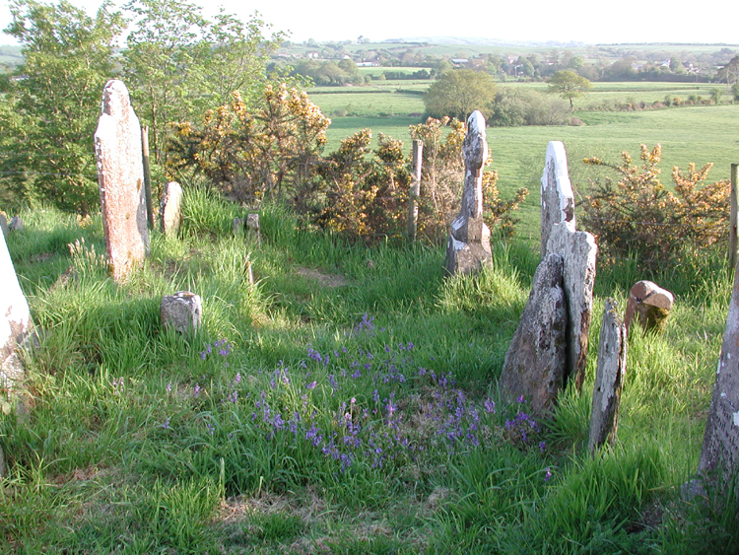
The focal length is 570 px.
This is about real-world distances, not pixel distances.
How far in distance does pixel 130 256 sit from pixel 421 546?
15.9 ft

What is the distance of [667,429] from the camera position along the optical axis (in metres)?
3.63

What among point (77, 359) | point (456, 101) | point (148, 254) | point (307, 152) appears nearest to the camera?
point (77, 359)

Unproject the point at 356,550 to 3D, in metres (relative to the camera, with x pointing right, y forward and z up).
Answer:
(-0.06, 2.75, -1.32)

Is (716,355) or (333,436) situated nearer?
(333,436)

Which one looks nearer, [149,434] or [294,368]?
[149,434]

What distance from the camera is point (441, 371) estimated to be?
14.7 ft

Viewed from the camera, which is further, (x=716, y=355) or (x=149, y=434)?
(x=716, y=355)

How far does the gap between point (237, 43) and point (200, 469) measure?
23.5 m

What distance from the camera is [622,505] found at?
109 inches

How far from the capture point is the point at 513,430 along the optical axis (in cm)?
363

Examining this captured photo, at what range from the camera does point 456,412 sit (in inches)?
148

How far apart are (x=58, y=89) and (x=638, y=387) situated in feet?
62.1

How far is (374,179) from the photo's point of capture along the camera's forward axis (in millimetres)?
8969

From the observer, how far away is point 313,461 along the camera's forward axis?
3420mm

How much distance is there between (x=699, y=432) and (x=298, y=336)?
328cm

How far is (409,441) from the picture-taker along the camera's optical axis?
3.63 m

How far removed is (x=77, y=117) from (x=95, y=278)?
15.0 metres

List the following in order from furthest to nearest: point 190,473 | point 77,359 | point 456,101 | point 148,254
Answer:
point 456,101, point 148,254, point 77,359, point 190,473

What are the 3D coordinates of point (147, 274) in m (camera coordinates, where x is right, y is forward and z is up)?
(-2.27, 5.81, 0.03)

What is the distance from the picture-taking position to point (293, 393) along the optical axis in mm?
3879

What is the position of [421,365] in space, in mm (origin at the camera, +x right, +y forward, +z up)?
(412, 4523, -699)

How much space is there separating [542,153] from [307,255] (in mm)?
33750
